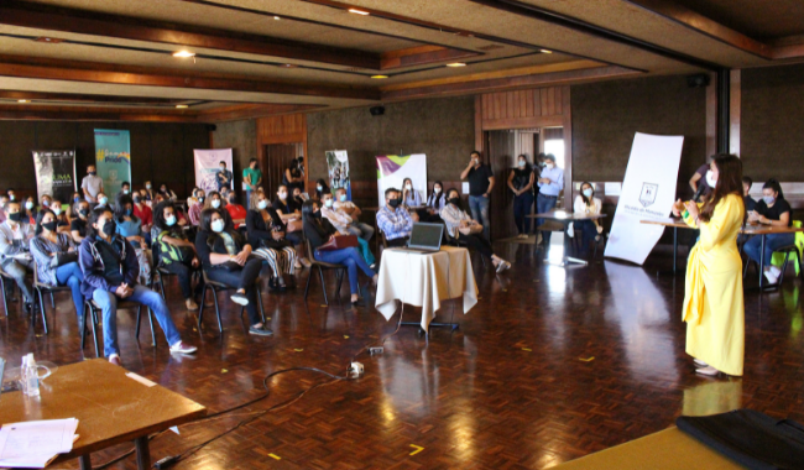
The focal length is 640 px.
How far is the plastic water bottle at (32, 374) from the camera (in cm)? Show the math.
Opposite edges: (29, 353), (33, 396)
Real size ≈ 16.8 cm
Apparent size = √((33 - 29)² + (396 - 353)²) = 43 px
Distance = focal length × real size / apparent size = 640 × 16.8 / 43 = 250.0 cm
